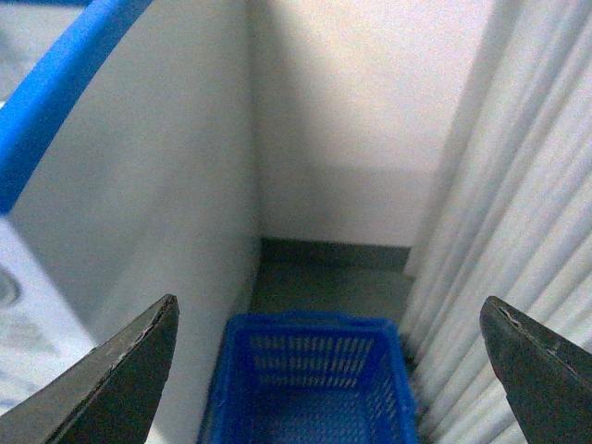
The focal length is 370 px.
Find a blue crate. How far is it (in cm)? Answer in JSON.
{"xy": [305, 376], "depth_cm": 77.7}
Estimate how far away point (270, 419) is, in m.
0.725
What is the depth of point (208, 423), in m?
0.622
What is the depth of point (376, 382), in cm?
69.4
